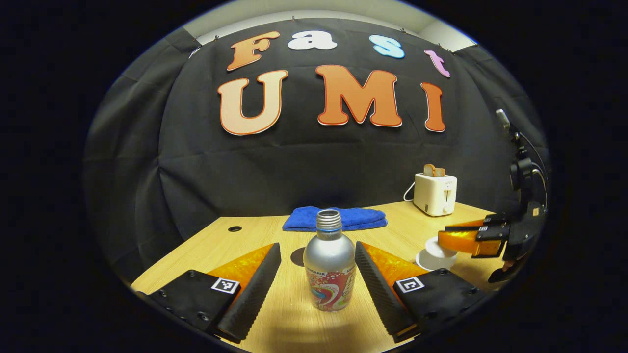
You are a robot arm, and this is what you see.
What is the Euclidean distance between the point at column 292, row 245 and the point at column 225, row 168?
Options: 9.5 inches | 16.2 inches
16.2 inches
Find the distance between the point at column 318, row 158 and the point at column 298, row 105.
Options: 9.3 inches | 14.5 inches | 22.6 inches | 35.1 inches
9.3 inches
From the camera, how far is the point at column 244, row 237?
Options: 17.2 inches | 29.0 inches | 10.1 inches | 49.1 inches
17.2 inches
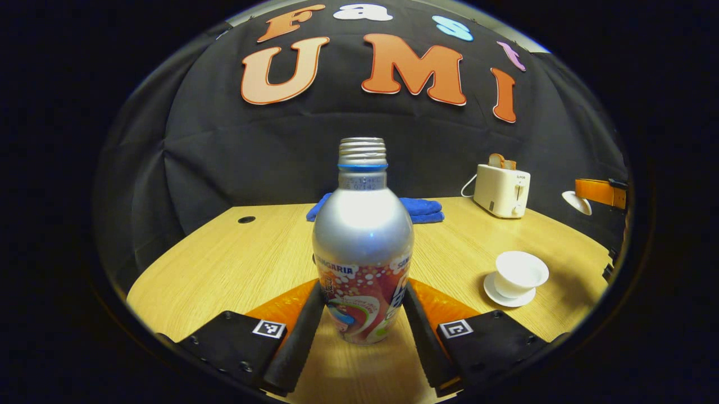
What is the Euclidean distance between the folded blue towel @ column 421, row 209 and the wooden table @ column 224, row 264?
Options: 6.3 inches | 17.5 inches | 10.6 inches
17.5 inches
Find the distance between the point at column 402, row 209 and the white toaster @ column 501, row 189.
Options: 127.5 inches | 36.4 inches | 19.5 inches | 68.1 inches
19.5 inches
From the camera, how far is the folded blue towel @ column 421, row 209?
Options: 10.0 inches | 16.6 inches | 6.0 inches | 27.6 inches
16.6 inches
